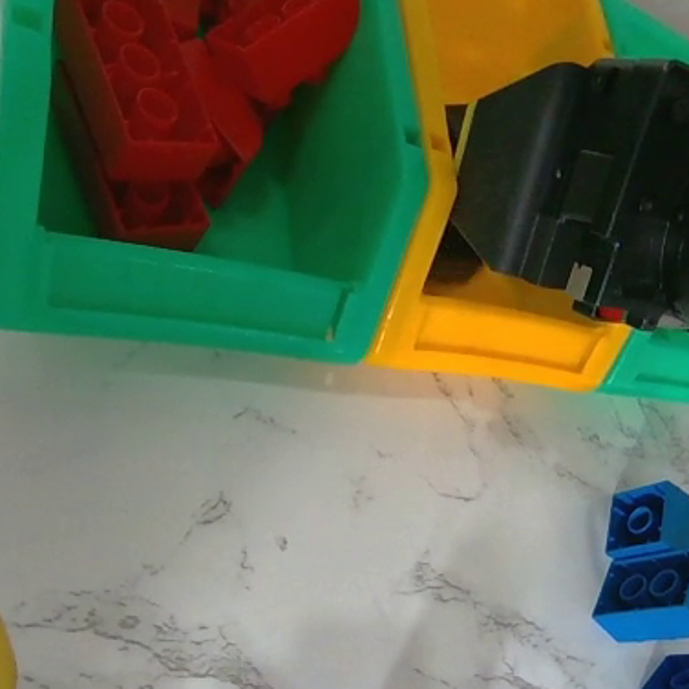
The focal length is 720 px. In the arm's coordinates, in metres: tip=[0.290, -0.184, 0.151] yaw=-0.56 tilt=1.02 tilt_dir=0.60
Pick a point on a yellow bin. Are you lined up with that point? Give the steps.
Yellow bin: pixel (498, 326)
Going straight down, the gripper lands at: (106, 678)
Error right in the image ≈ 0.116 m
Error up in the image ≈ 0.129 m
Image right, in the arm's axes = (cos(yaw), sin(yaw)) = (cos(-0.56), sin(-0.56)) = (0.847, -0.531)
Image up, in the arm's axes = (-sin(yaw), cos(yaw)) = (0.531, 0.847)
Move = error right · image right + error up · image up = 0.116 · (0.847, -0.531) + 0.129 · (0.531, 0.847) = (0.167, 0.048) m
New position = tip + move = (0.290, -0.184) + (0.167, 0.048) = (0.457, -0.136) m
Distance to move = √(0.167² + 0.048²) = 0.174 m
Lined up (within 0.02 m)? 0.174 ≥ 0.02, so no
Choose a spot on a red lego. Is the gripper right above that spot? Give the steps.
Red lego: pixel (152, 130)
Going straight down, the gripper lands at: (106, 678)
Error right in the image ≈ -0.020 m (measured parallel to the ground, though from here the point appears right of the landing spot)
Error up in the image ≈ 0.155 m
Image right, in the arm's axes = (cos(yaw), sin(yaw)) = (cos(-0.56), sin(-0.56)) = (0.847, -0.531)
Image up, in the arm's axes = (-sin(yaw), cos(yaw)) = (0.531, 0.847)
Move = error right · image right + error up · image up = -0.020 · (0.847, -0.531) + 0.155 · (0.531, 0.847) = (0.065, 0.142) m
New position = tip + move = (0.290, -0.184) + (0.065, 0.142) = (0.355, -0.042) m
Distance to move = √(0.065² + 0.142²) = 0.156 m
Lined up (within 0.02 m)? 0.156 ≥ 0.02, so no
